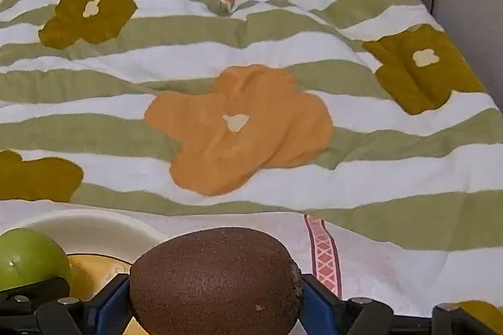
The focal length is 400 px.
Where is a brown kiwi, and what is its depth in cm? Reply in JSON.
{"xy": [215, 290], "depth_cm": 11.6}
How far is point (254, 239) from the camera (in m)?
0.130
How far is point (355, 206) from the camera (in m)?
0.477
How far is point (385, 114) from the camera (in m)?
0.555
